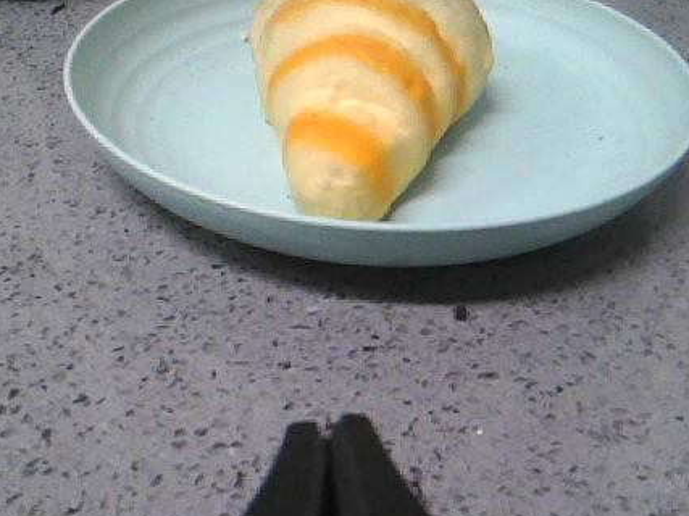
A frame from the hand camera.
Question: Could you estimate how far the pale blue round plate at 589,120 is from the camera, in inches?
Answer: 11.1 in

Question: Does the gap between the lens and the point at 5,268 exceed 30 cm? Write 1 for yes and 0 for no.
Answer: 0

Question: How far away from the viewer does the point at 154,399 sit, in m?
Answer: 0.176 m

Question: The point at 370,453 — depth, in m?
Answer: 0.100 m

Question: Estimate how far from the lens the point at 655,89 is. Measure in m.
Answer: 0.270 m

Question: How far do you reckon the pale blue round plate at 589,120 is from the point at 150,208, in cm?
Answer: 15.5 cm

